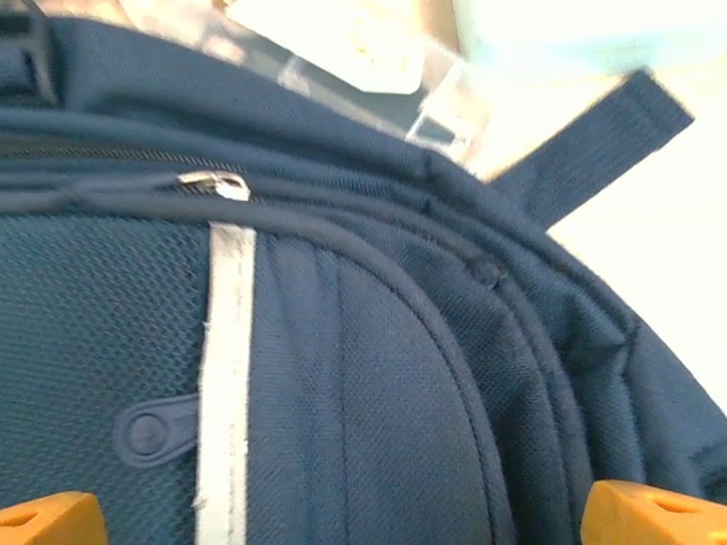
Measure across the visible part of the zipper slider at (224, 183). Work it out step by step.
Physical size ≈ 1.5 cm
Edges: (190, 173), (251, 192)
Size in pixels = √((251 - 190)² + (192 - 173)²) = 64 px
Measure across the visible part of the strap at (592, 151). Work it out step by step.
Physical size ≈ 2.3 cm
Edges: (571, 124), (614, 180)
Size in pixels = √((614 - 571)² + (180 - 124)²) = 71 px
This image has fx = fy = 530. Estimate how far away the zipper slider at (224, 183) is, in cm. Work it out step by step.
Distance = focal length · physical size / size in pixels = 530 · 1.5 / 64 = 12.4 cm
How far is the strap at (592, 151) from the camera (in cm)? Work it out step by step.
Distance = focal length · physical size / size in pixels = 530 · 2.3 / 71 = 17.2 cm
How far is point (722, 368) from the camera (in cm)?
15.8
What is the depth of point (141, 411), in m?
0.105
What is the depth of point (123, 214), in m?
0.115
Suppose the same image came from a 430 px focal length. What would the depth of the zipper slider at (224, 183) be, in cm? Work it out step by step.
Distance = focal length · physical size / size in pixels = 430 · 1.5 / 64 = 10.1 cm
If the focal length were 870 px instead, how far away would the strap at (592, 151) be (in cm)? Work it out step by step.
Distance = focal length · physical size / size in pixels = 870 · 2.3 / 71 = 28.2 cm
